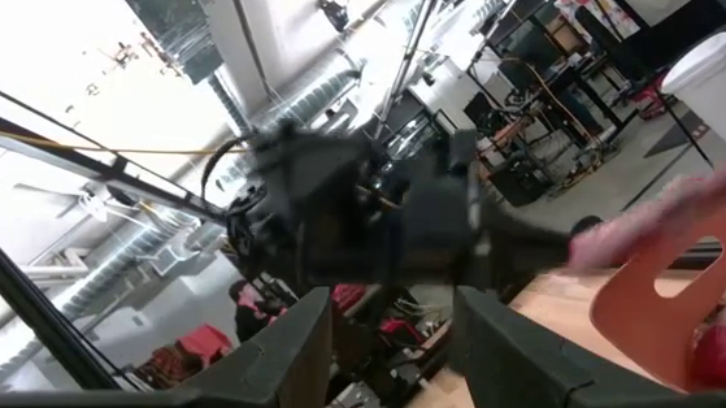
1. To center the basket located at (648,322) on the gripper's axis, what sideways and vertical motion is required? Report lengths in metres.
right 0.201 m, down 0.115 m
2. how much further does the gripper need to advance to be level with the basket
Report lengths in metres.
about 0.166 m
